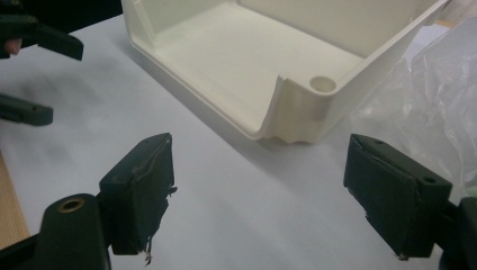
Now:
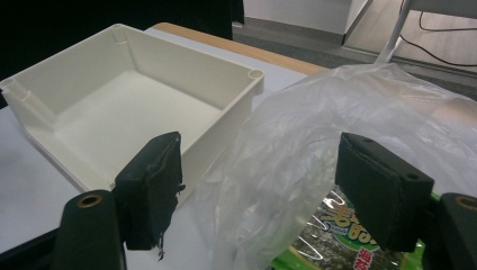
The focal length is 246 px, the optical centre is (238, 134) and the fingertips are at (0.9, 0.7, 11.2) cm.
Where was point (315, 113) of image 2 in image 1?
out of view
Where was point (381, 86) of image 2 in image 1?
out of view
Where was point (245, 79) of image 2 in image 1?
[408, 10]
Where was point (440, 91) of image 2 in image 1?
out of view
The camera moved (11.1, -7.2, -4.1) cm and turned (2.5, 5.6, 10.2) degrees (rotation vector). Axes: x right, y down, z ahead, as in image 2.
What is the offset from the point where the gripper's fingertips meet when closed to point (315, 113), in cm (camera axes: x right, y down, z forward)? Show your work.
Same point in image 1: out of view, so can't triangulate
Depth by eye ≈ 27.2 cm
Right of the camera = (x - centre x) * depth / focal length = (315 - 238) * 27.2 / 246 = 8.5 cm
Down from the camera = (y - centre y) * depth / focal length = (113 - 134) * 27.2 / 246 = -2.3 cm
Offset = (right, down, depth) - fingertips = (8.5, -2.3, 27.2) - (0.9, 0.7, 11.2) = (7.6, -3.0, 16.0) cm
Would the fingertips close on that exact spot? no
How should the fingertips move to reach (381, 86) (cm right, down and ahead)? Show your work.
Same point in image 1: out of view, so can't triangulate
Depth by eye ≈ 24.6 cm
Right of the camera ≈ 14.5 cm
Down from the camera ≈ -4.9 cm
Offset = (right, down, depth) - fingertips = (14.5, -4.9, 24.6) - (0.9, 0.7, 11.2) = (13.6, -5.6, 13.4) cm
Would the fingertips close on that exact spot? no
